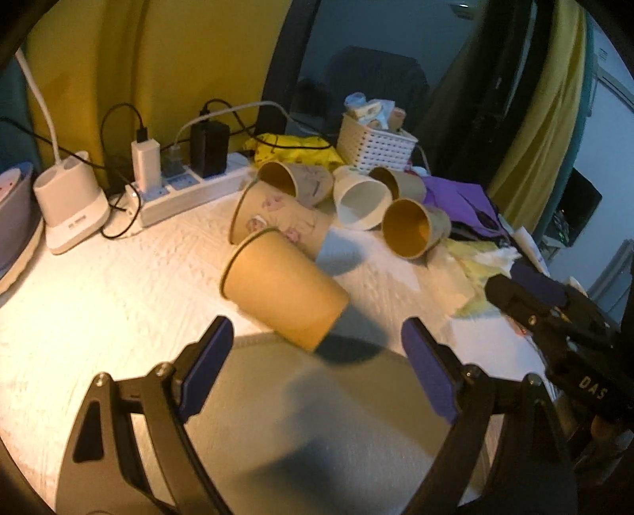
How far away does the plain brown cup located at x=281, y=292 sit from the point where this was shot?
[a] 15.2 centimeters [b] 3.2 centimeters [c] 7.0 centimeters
a
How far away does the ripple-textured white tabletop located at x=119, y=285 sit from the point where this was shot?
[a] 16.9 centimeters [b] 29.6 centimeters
a
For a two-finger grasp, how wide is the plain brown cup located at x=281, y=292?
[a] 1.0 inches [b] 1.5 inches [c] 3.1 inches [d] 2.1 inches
c
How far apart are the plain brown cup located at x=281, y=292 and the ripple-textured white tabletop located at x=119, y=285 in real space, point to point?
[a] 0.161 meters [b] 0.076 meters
a
